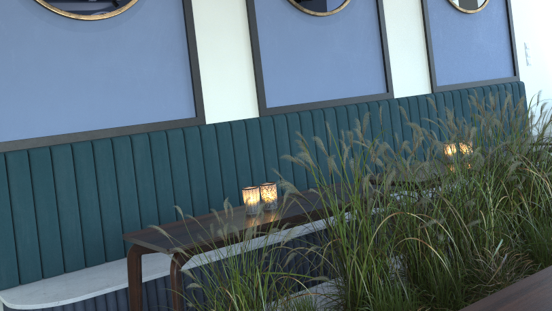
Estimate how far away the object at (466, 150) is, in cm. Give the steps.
Opposite edges: (466, 142), (466, 157)
Physical size ~ 9.5 cm
Size in pixels = 157 - 142 = 15 px
Focal length ~ 600 px
Depth = focal length * physical size / size in pixels = 600 * 9.5 / 15 = 380.0 cm
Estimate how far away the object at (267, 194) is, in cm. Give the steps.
Opposite edges: (267, 182), (270, 210)
Physical size ~ 13.1 cm
Size in pixels = sqrt((270 - 267)**2 + (210 - 182)**2) = 28 px
Depth = focal length * physical size / size in pixels = 600 * 13.1 / 28 = 280.7 cm
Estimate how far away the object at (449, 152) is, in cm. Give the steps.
Opposite edges: (450, 142), (450, 161)
Physical size ~ 11.1 cm
Size in pixels = 161 - 142 = 19 px
Depth = focal length * physical size / size in pixels = 600 * 11.1 / 19 = 350.5 cm
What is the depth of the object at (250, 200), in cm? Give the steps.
Opposite edges: (249, 186), (254, 215)
Physical size ~ 13.4 cm
Size in pixels = sqrt((254 - 249)**2 + (215 - 186)**2) = 29 px
Depth = focal length * physical size / size in pixels = 600 * 13.4 / 29 = 277.2 cm
